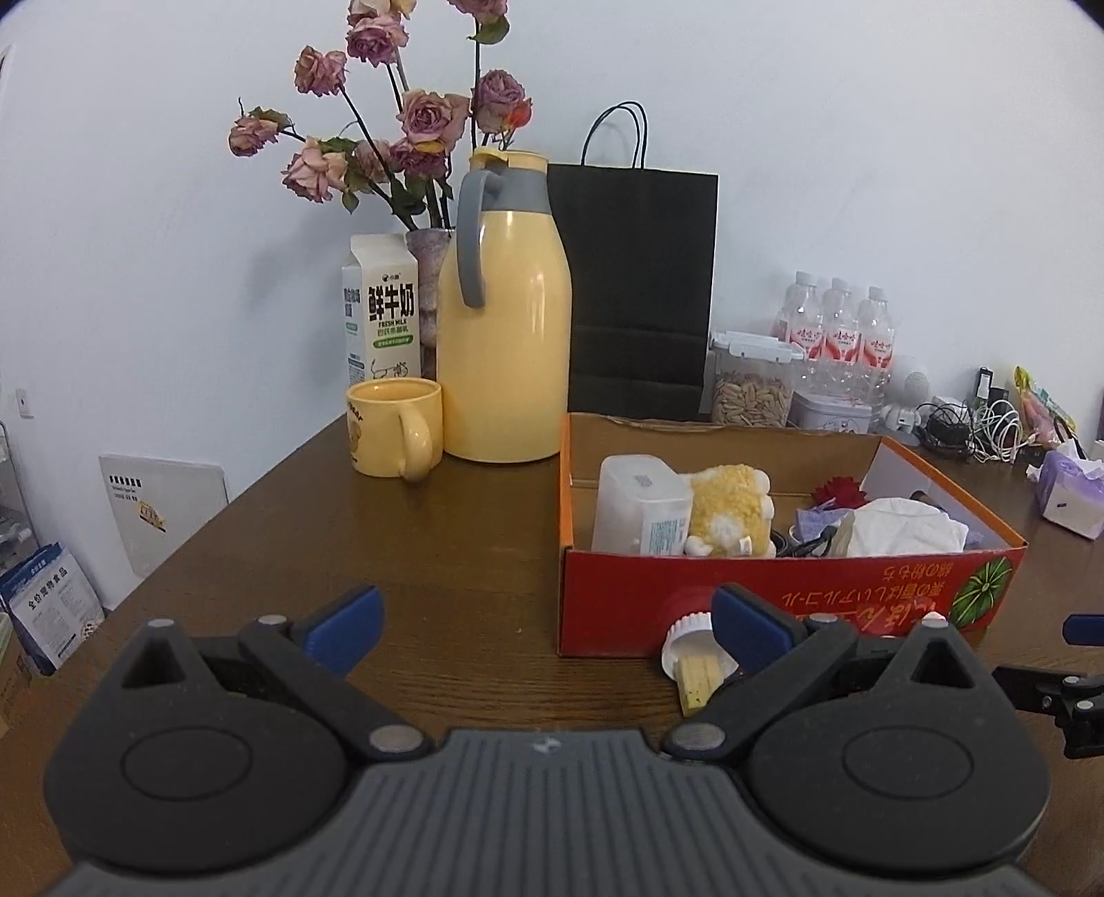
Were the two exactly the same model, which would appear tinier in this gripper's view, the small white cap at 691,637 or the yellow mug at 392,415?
the yellow mug
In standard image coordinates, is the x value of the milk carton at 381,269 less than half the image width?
yes
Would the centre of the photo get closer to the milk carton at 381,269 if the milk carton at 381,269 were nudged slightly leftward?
no
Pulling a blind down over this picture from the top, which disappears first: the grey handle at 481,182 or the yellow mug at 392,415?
the grey handle
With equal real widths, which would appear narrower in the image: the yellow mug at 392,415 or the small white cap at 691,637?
the yellow mug
